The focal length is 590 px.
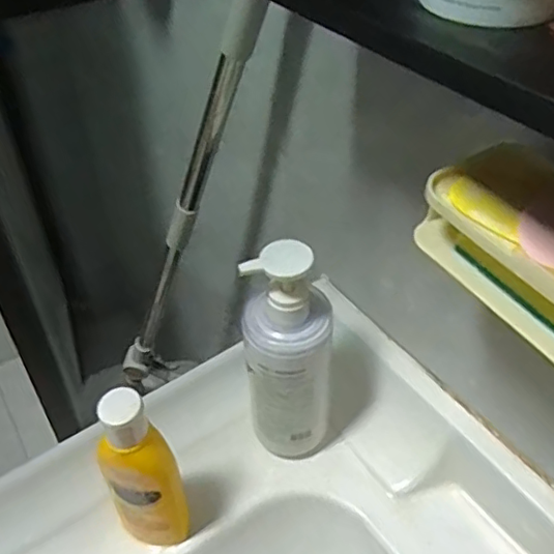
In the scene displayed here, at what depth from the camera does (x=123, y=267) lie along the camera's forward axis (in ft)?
4.741

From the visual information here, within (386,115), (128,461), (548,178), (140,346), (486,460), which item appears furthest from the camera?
(140,346)

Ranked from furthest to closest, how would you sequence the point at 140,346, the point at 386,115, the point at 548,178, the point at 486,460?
the point at 140,346
the point at 486,460
the point at 386,115
the point at 548,178

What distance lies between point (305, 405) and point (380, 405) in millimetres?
116

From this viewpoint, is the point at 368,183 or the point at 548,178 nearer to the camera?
the point at 548,178

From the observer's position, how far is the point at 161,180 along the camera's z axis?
1.265m

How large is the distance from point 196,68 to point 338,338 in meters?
0.556

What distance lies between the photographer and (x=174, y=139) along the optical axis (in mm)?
1173

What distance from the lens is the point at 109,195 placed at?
1256 millimetres

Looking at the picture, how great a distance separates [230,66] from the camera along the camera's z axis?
536 millimetres

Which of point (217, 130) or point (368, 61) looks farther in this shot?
point (217, 130)

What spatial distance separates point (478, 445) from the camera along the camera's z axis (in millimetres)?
570

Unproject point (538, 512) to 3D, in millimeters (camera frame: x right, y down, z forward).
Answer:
(220, 195, 527)

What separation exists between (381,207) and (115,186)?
81.4 cm

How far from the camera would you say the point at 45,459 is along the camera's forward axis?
0.576m

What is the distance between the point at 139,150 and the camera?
117.6cm

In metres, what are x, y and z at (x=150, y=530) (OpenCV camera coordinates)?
(-0.107, 0.213, 0.533)

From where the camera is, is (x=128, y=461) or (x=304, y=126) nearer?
(x=128, y=461)

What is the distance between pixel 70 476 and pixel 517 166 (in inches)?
18.50

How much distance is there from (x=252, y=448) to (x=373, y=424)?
0.126m

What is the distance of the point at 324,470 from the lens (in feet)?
2.043

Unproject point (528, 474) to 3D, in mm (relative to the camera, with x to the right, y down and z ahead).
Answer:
(217, 168, 537)

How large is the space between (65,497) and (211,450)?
0.463 feet
